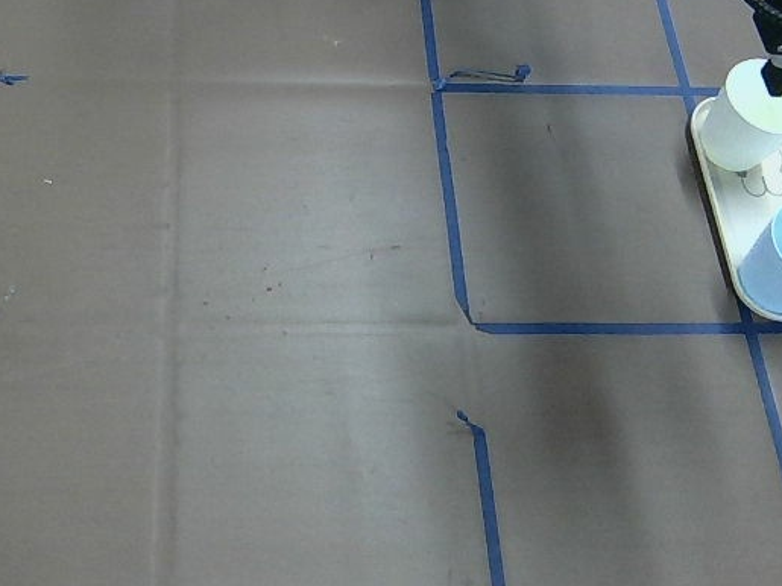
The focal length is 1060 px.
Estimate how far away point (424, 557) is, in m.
0.77
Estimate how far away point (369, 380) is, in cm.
84.1
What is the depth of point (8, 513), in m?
0.78
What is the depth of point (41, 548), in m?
0.77
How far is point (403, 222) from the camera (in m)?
0.91
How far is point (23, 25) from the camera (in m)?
0.99
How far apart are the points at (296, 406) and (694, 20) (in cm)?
55.9
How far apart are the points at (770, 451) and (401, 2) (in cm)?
50.8
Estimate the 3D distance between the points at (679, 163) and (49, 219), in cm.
56.2
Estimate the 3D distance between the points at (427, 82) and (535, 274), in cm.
20.7
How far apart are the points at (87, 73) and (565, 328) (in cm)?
47.7
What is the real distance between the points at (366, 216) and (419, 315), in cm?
9.8
